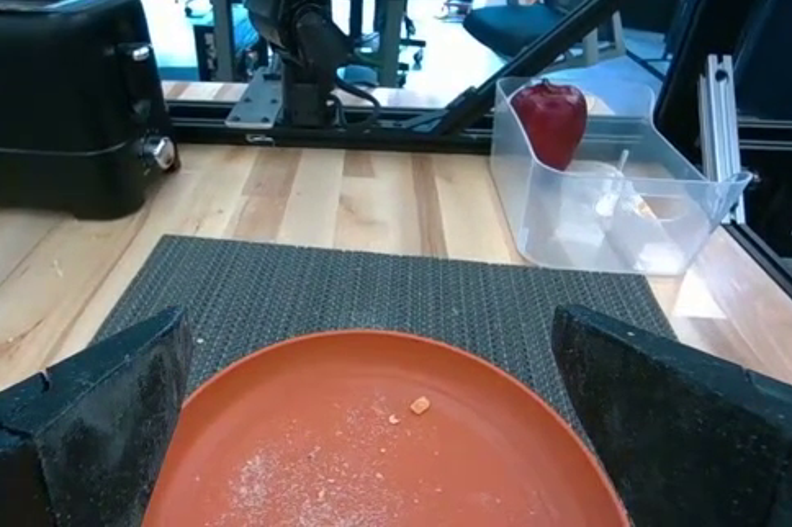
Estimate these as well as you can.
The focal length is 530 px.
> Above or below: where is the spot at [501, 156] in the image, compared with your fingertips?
Above
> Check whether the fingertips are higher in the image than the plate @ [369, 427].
Yep
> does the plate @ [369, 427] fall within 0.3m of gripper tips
Yep
